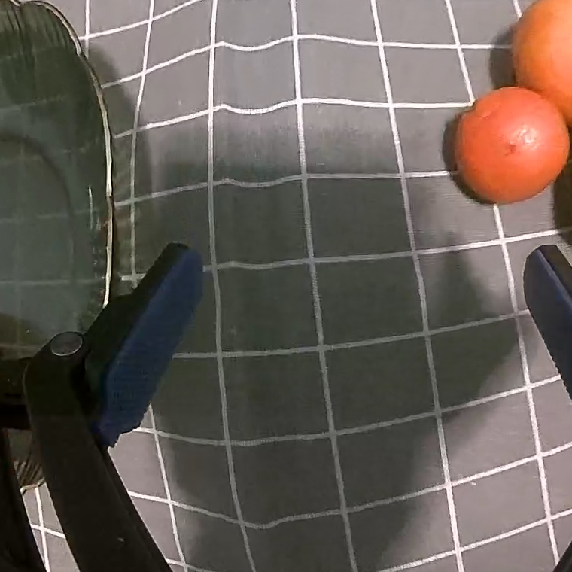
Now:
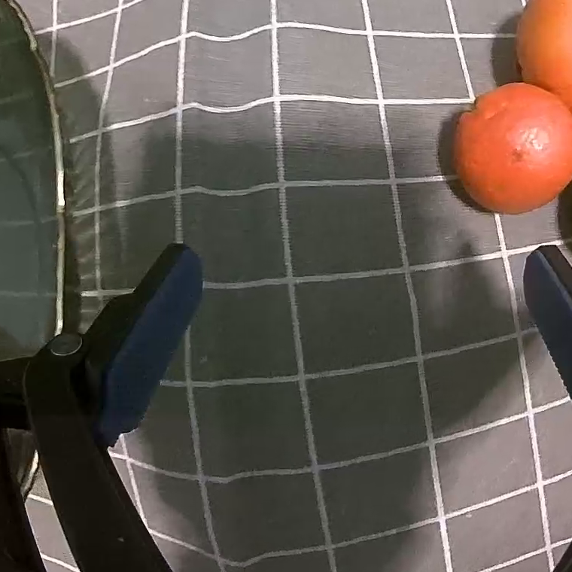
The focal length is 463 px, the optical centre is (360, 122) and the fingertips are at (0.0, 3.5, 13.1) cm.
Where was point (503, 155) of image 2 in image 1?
[498, 149]
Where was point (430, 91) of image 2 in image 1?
[435, 96]
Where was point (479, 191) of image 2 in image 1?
[478, 183]
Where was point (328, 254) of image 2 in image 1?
[343, 239]
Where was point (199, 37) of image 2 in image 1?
[226, 46]
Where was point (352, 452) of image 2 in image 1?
[366, 419]
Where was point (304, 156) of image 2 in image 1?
[322, 153]
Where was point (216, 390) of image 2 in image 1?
[242, 360]
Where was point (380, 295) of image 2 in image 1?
[391, 276]
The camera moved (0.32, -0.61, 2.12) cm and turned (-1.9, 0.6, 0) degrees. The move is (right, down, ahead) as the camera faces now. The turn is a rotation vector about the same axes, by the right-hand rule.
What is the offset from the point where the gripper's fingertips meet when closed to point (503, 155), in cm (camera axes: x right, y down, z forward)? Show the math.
In image 1: (498, 149)
Lens distortion: small
Without the rotation = (498, 149) rotated by (1.9, -0.6, 0) degrees = (493, 134)
Shift in y = 134 - 155 = -21 px
Pixels from centre = 134 - 122 = 12 px
Depth = (focal length × move down - pixels from centre × move ahead) / shift = (463 × (-0.61) - 12 × 2.12) / (-21) = (-282.43 - 25.44) / (-21) = -307.87 / (-21) = 14.7 cm
Right of the camera ≈ 4.7 cm
Down from the camera ≈ 1.1 cm
Offset = (right, down, depth) - fingertips = (4.7, 1.1, 14.7) - (0.0, 3.5, 13.1) = (4.7, -2.4, 1.6) cm
Between the fingers? no
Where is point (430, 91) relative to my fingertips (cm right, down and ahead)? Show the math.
In image 1: (435, 96)
Lens distortion: small
Without the rotation = (435, 96) rotated by (1.9, -0.6, 0) degrees = (430, 81)
Shift in y = 81 - 91 = -10 px
Pixels from centre = 81 - 122 = -41 px
Depth = (focal length × move down - pixels from centre × move ahead) / shift = (463 × (-0.61) - (-41) × 2.12) / (-10) = (-282.43 - (-86.92)) / (-10) = -195.51 / (-10) = 19.6 cm
Right of the camera = (x - centre x) × depth / focal length = (430 - 360) × 19.6 / 463 = 3.0 cm
Down from the camera = (y - centre y) × depth / focal length = (91 - 122) × 19.6 / 463 = -1.3 cm
Offset = (right, down, depth) - fingertips = (3.0, -1.3, 19.6) - (0.0, 3.5, 13.1) = (3.0, -4.8, 6.5) cm
Between the fingers? no
